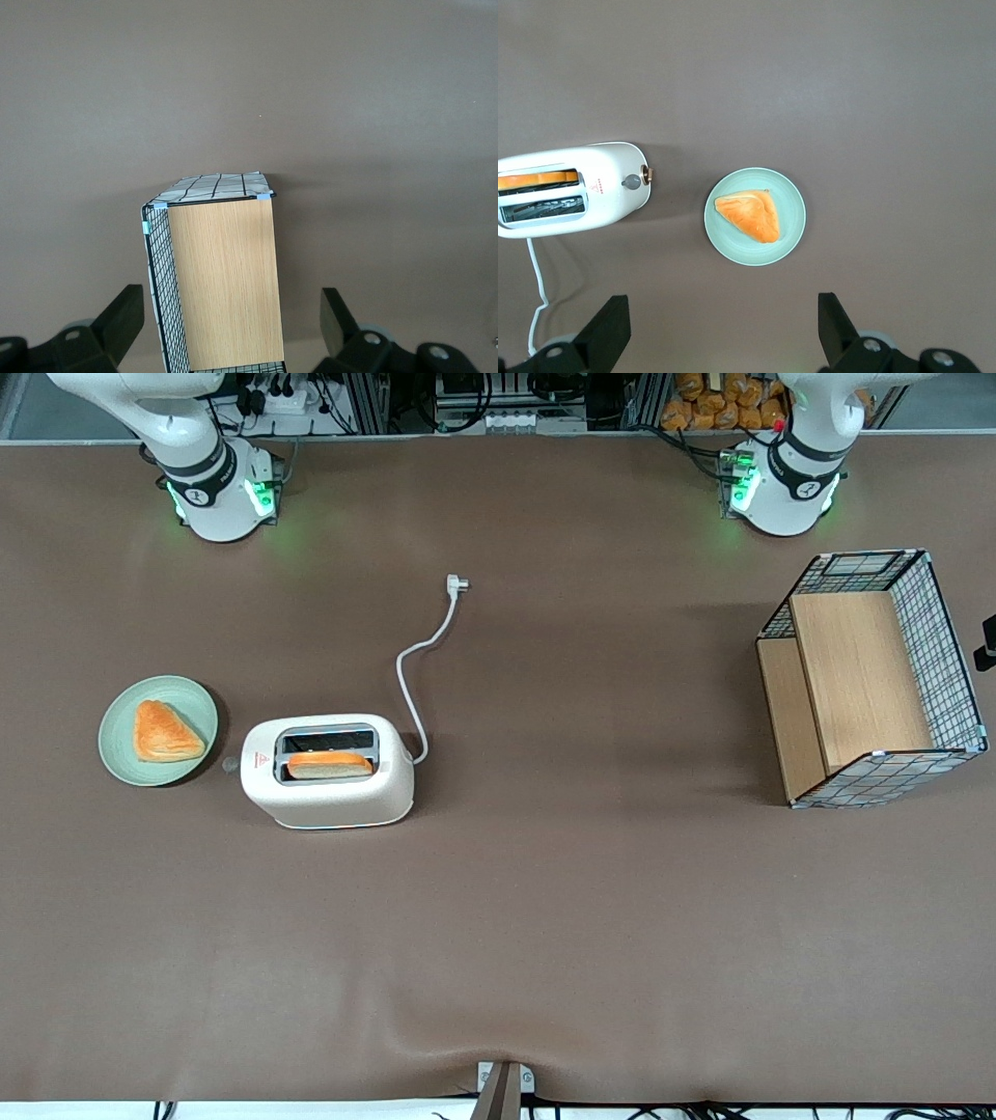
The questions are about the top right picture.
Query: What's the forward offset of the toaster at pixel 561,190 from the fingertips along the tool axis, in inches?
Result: 13.1 in.
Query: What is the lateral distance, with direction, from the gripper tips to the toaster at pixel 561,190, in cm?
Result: 27.5 cm to the left.
